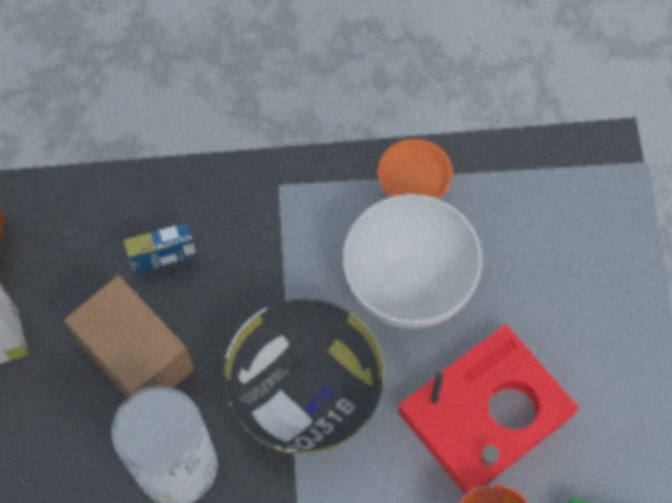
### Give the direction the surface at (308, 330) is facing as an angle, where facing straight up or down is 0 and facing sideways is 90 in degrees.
48°.

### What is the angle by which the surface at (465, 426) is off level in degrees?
0°.

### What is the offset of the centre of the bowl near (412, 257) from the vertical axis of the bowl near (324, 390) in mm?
133 mm.

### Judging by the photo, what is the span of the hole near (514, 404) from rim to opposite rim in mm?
42 mm.

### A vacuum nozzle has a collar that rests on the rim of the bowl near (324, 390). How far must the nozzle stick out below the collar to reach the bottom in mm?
49 mm.

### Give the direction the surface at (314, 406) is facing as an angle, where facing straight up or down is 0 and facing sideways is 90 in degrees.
0°.

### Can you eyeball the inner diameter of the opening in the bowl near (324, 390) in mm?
126 mm.

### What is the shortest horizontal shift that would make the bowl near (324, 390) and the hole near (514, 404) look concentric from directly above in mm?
171 mm.

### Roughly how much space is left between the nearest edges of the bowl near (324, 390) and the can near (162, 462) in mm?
26 mm.

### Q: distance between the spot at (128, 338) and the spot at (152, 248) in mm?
89 mm.

